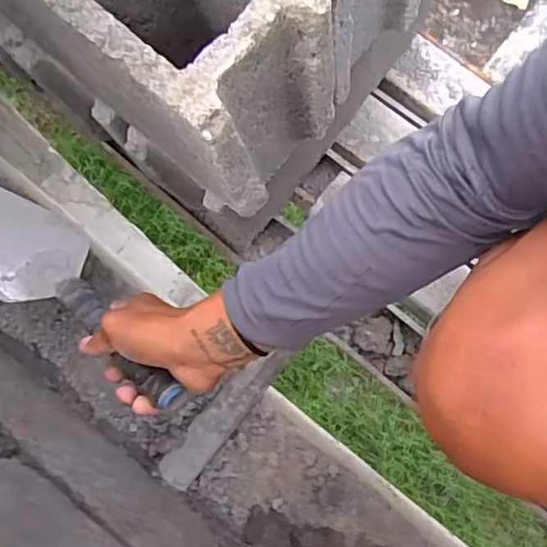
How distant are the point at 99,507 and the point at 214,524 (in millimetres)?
210

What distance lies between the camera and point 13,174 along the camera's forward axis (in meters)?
1.247

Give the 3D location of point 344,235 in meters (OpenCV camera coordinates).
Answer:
(0.052, -0.027, 0.409)

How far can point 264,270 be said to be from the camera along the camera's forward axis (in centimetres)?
44.2

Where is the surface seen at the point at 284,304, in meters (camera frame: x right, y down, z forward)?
(0.010, 0.022, 0.428)

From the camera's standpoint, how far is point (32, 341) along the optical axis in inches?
31.93

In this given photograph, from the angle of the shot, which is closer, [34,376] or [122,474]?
[122,474]

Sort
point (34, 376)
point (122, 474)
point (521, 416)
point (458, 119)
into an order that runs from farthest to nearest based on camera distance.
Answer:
point (34, 376), point (122, 474), point (458, 119), point (521, 416)

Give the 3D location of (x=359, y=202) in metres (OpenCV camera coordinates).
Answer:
(0.061, -0.049, 0.405)

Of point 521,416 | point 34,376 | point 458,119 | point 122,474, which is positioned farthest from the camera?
point 34,376

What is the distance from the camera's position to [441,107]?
2.475 ft

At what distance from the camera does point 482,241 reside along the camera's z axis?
0.393 metres

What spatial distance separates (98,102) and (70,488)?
0.349 m

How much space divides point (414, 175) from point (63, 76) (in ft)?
1.302

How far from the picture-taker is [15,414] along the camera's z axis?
0.607 m

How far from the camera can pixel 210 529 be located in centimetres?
69.8

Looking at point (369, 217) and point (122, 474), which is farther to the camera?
point (122, 474)

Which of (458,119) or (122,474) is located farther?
(122,474)

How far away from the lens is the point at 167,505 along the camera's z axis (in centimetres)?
66.9

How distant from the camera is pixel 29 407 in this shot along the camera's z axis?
0.650m

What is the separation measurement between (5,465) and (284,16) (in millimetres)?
397

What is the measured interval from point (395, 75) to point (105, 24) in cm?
47.5

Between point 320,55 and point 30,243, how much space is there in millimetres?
375
